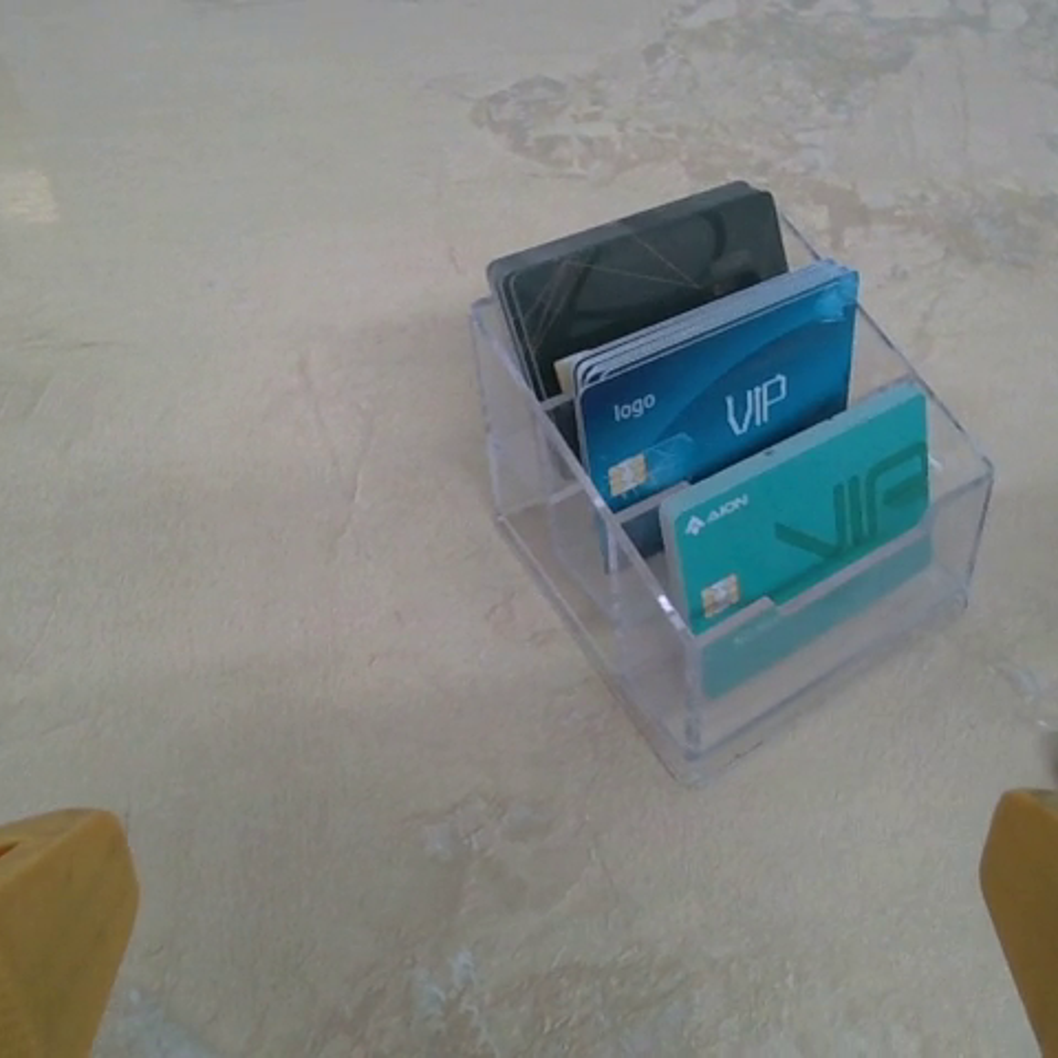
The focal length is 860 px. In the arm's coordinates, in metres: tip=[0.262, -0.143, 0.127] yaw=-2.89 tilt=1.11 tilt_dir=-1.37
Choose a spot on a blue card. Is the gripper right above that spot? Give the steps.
Blue card: pixel (735, 375)
Where the gripper would land: (495, 1001)
Offset right in the picture ≈ 0.053 m
Offset up in the picture ≈ 0.134 m
Picture right, in the arm's axes = (cos(yaw), sin(yaw)) = (cos(-2.89), sin(-2.89)) = (-0.969, -0.249)
Picture up, in the arm's axes = (-sin(yaw), cos(yaw)) = (0.249, -0.969)
Move = offset right × picture right + offset up × picture up = 0.053 × (-0.969, -0.249) + 0.134 × (0.249, -0.969) = (-0.018, -0.143) m
Target = tip + move = (0.262, -0.143) + (-0.018, -0.143) = (0.244, -0.286) m
Distance to move = √((-0.018)² + (-0.143)²) = 0.144 m
Lined up (within 0.02 m)? 0.144 ≥ 0.02, so no
